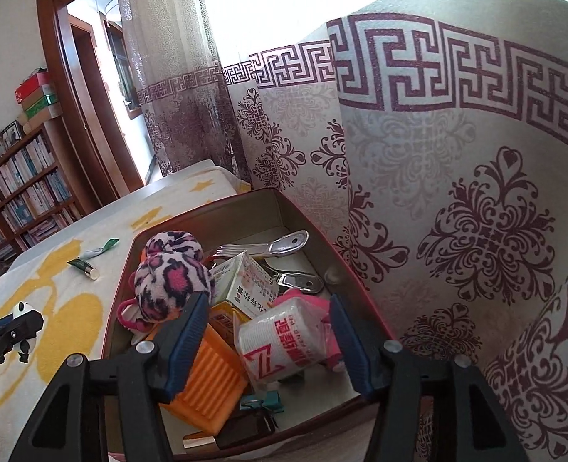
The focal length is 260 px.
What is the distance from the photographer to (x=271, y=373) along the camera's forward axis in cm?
11.6

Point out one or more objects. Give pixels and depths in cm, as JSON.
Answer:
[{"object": "small box", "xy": [248, 284], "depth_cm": 17.2}, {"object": "patterned curtain", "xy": [460, 217], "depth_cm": 15.5}, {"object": "tin", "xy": [232, 213], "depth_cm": 29.3}, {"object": "white bandage roll", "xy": [286, 338], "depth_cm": 11.7}]

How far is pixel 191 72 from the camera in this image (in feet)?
1.78

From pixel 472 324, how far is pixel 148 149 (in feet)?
12.69

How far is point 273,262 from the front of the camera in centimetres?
26.5

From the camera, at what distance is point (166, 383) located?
0.06 m

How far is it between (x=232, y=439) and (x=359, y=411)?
7.6cm

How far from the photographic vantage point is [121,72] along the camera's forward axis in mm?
2380

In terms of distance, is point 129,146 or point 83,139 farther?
point 129,146

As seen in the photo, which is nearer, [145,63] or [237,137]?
[145,63]

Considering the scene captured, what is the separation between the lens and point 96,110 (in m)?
1.77

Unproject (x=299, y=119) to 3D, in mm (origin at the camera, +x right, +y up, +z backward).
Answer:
(20, 133, -286)

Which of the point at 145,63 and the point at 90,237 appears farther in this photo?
the point at 145,63

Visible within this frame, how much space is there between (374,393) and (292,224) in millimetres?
219

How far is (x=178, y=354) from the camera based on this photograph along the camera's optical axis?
0.238ft

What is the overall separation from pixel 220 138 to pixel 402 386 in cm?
72.2

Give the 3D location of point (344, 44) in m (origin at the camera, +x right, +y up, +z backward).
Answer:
(0.031, 0.091, -0.098)

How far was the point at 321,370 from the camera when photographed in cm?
15.9
